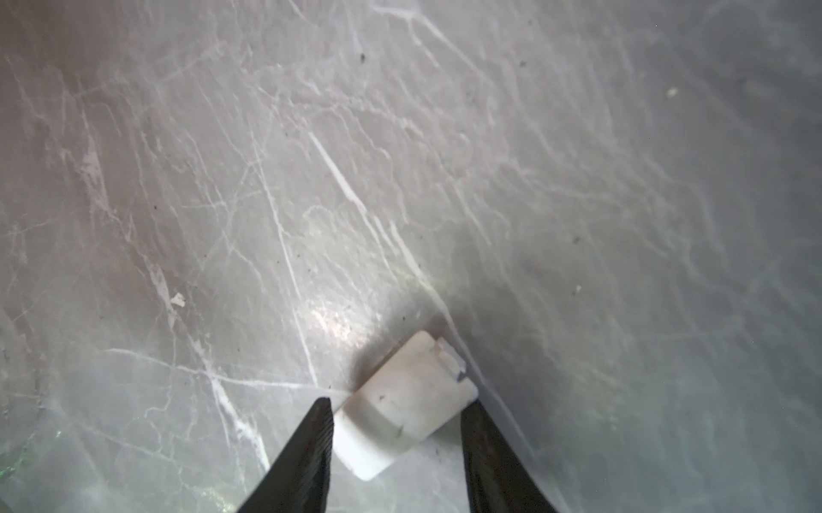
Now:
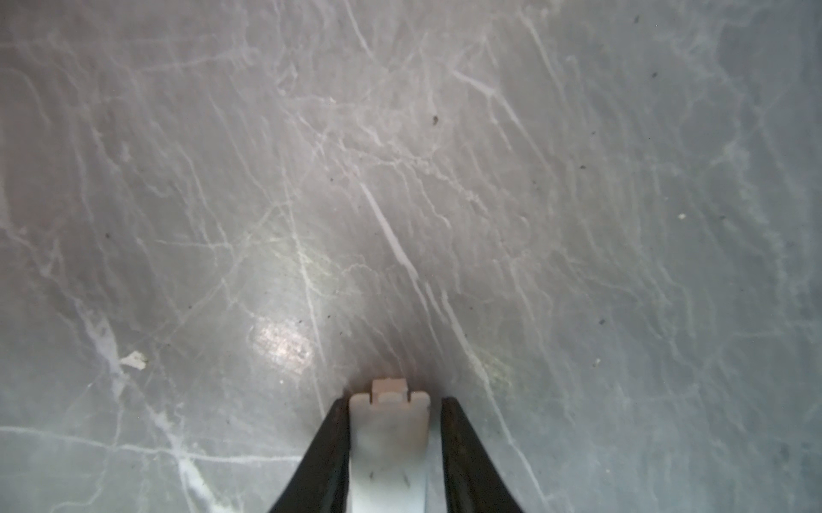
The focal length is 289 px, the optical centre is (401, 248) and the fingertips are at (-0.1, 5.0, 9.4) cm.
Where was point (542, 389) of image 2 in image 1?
[512, 323]
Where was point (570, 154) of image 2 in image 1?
[505, 53]
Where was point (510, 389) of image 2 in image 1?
[475, 323]
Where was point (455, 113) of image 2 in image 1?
[379, 46]
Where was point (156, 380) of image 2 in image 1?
[191, 315]
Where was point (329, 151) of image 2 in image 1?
[282, 110]
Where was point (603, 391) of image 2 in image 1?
[593, 326]
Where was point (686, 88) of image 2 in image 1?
out of view
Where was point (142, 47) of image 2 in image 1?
[160, 65]
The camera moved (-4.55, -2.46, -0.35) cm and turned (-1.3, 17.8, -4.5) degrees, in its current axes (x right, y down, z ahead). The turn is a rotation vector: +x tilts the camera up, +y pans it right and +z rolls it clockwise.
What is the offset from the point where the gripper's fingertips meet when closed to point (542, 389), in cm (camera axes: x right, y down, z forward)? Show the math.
Match in image 1: (512, 323)
Lens distortion: small
Corrected for the turn = (512, 323) rotated by (1.3, -17.8, 4.5) degrees = (412, 316)
Disparity in x = 412 − 542 = -130 px
Pixels from centre = 412 − 401 = 11 px
Depth = (focal length × move right − pixels from centre × move ahead) ÷ disparity = (289 × (-4.55) − 11 × (-0.35)) ÷ (-130) = (-1314.95 − (-3.85)) ÷ (-130) = -1311.1 ÷ (-130) = 10.1 cm
Right of the camera ≈ 5.0 cm
Down from the camera ≈ 4.6 cm
Offset = (right, down, depth) − fingertips = (5.0, 4.6, 10.1) − (-0.1, 5.0, 9.4) = (5.1, -0.4, 0.7) cm
Between the fingers? no
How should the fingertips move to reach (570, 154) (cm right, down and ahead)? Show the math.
Match in image 1: (505, 53)
Lens distortion: small
Corrected for the turn = (505, 53) rotated by (1.3, -17.8, 4.5) degrees = (426, 62)
Disparity in x = 426 − 570 = -144 px
Pixels from centre = 426 − 401 = 25 px
Depth = (focal length × move right − pixels from centre × move ahead) ÷ disparity = (289 × (-4.55) − 25 × (-0.35)) ÷ (-144) = (-1314.95 − (-8.75)) ÷ (-144) = -1306.2 ÷ (-144) = 9.1 cm
Right of the camera = (x − centre x) × depth ÷ focal length = (570 − 401) × 9.1 ÷ 289 = 5.3 cm
Down from the camera = (y − centre y) × depth ÷ focal length = (154 − 248) × 9.1 ÷ 289 = -3.0 cm
Offset = (right, down, depth) − fingertips = (5.3, -3.0, 9.1) − (-0.1, 5.0, 9.4) = (5.4, -8.0, -0.3) cm
Between the fingers? no
